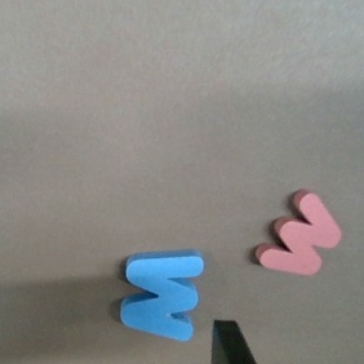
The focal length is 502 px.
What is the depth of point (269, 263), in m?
0.21
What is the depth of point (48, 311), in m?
0.22
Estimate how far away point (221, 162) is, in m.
0.21
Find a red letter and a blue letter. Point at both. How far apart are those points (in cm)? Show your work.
Red letter: at (300, 232), depth ≈ 20.4 cm
Blue letter: at (163, 294), depth ≈ 20.8 cm
Gap across the image ≈ 6.1 cm
Depth gap = 20.8 - 20.4 = 0.4 cm
Total distance = √(gap across the image² + depth gap²) = √(6.1² + 0.4²) = 6.1 cm
